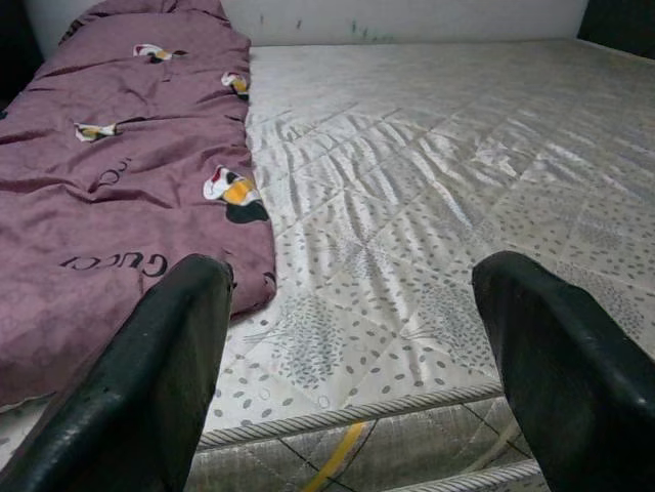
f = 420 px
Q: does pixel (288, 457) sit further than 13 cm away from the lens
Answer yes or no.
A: yes
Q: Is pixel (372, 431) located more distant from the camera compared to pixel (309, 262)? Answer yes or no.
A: no
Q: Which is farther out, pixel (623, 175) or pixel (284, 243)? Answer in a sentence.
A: For pixel (623, 175) versus pixel (284, 243), the deeper object is pixel (623, 175).
